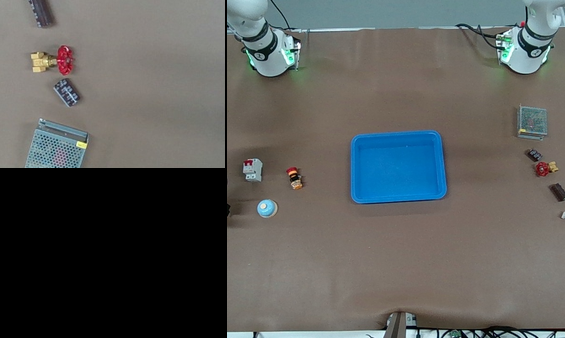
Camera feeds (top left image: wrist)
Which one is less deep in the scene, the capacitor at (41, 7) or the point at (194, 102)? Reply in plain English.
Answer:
Of the two, the capacitor at (41, 7) and the point at (194, 102), the one nearest the camera is the capacitor at (41, 7).
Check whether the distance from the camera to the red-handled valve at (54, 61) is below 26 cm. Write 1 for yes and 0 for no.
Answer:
0
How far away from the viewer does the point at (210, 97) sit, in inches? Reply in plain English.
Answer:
The distance between the lens and the point at (210, 97) is 24.9 in.
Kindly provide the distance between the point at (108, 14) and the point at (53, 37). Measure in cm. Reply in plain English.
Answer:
A string stretched from the point at (108, 14) to the point at (53, 37) would measure 10.8 cm.
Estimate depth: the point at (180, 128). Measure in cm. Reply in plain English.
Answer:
In this image, the depth of the point at (180, 128) is roughly 64.3 cm.
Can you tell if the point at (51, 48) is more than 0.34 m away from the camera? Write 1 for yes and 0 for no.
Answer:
1
